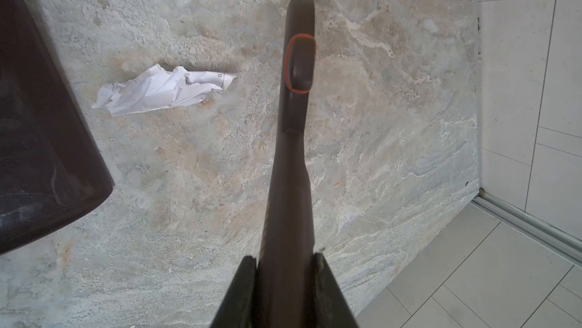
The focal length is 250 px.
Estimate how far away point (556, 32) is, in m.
0.34
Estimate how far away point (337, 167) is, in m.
0.35
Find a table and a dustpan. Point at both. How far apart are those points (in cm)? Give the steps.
Table: at (376, 138), depth ~ 36.6 cm
Dustpan: at (13, 119), depth ~ 17.8 cm
Difference across the image ~ 33.8 cm
Depth difference = 36.6 - 17.8 = 18.8 cm
Distance = sqrt(difference across the image**2 + depth difference**2) = sqrt(33.8**2 + 18.8**2) = 38.7 cm
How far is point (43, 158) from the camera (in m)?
0.20
